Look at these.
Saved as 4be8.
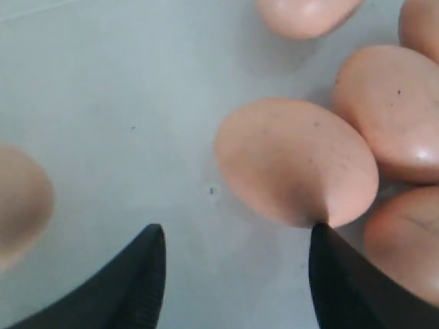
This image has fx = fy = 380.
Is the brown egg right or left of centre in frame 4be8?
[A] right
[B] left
[A]

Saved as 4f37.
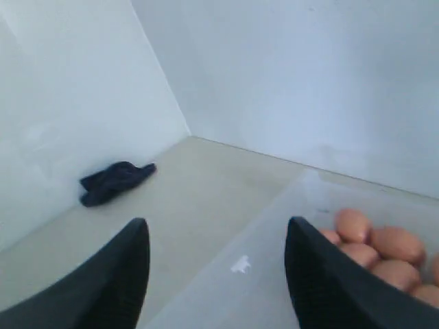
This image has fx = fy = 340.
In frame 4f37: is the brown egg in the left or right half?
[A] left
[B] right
[B]

